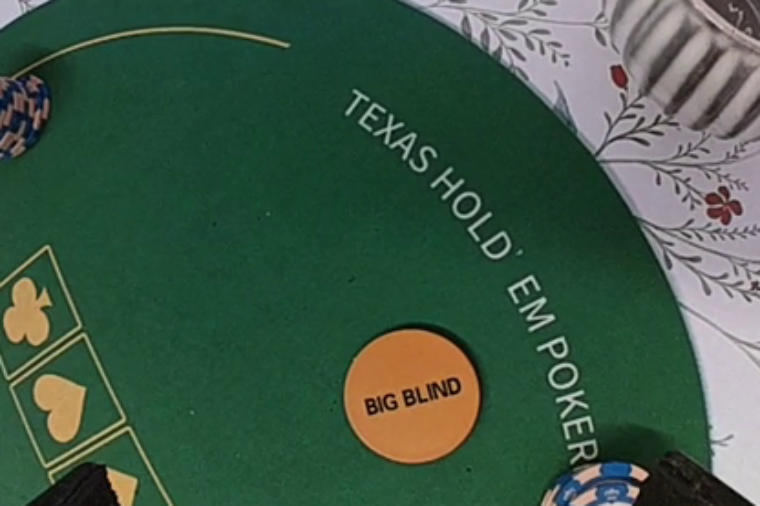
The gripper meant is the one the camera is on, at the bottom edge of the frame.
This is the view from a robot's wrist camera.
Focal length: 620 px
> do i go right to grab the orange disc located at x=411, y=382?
yes
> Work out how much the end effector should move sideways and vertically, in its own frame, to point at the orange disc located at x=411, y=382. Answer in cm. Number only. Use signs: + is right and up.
[1.3, -6.6]
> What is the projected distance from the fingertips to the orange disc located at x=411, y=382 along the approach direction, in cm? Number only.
9.9
